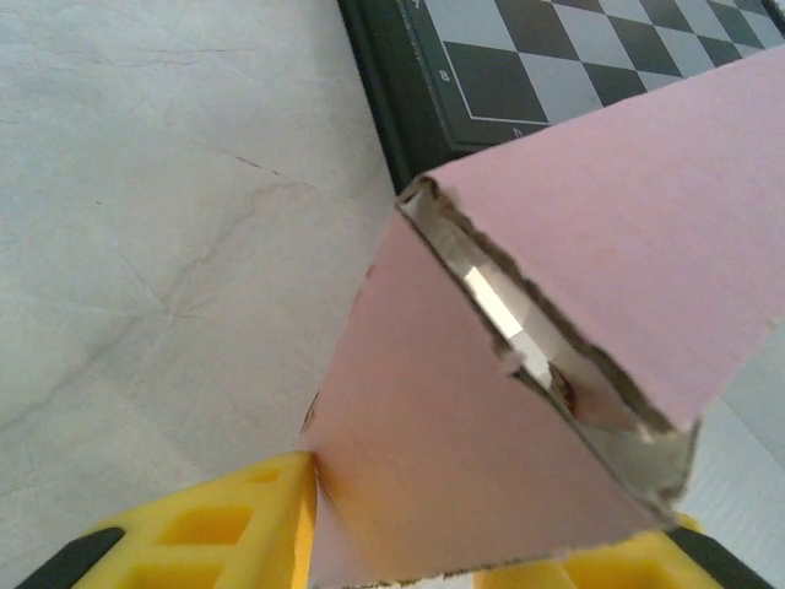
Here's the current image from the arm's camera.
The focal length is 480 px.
Centering the tool tip on the paper box at x=491, y=430 calls for a sideways translation of 1.0 cm right.
Seen from the wrist camera, the paper box at x=491, y=430 sits off the gripper axis vertically, at 3.8 cm up.
